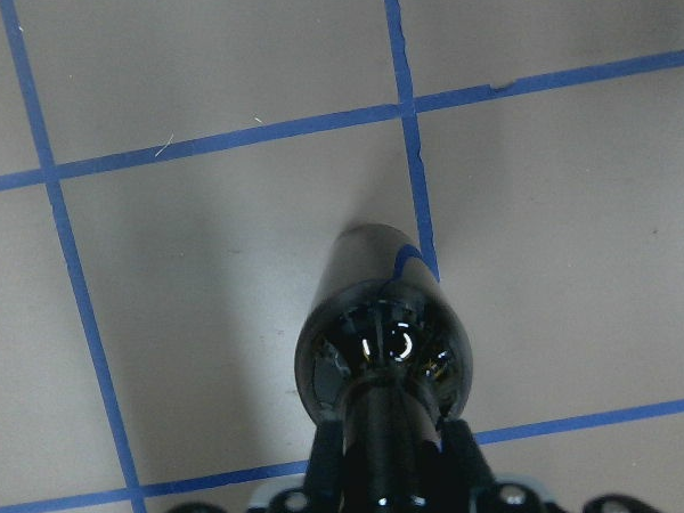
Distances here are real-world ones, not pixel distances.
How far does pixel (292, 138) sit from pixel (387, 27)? That's roughly 9.1 cm.
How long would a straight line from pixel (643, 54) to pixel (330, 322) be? I get 27.9 cm.
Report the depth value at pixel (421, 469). That's 13.1 cm.
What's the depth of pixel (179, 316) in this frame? Looks like 37.0 cm.
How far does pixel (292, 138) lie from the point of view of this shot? Looks like 34.4 cm.
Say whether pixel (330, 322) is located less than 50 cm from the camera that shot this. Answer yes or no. yes
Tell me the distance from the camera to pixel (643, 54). Estimated at 32.6 cm.
